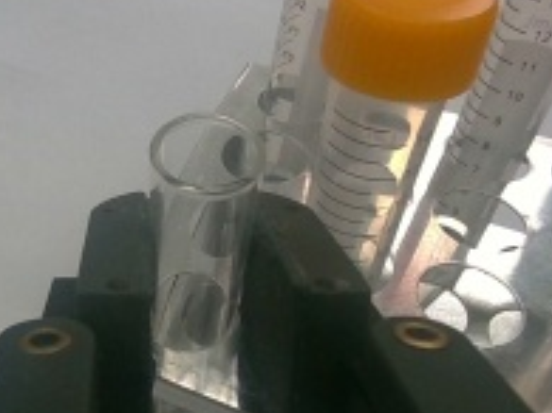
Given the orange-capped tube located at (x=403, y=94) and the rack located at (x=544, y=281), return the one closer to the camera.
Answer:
The orange-capped tube.
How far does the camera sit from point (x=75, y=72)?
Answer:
About 11.3in.
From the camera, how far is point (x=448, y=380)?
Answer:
About 2.8in.
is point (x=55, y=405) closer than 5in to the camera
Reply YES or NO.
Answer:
YES.
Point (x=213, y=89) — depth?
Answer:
About 11.5in.
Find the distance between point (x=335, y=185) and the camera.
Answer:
About 3.7in.
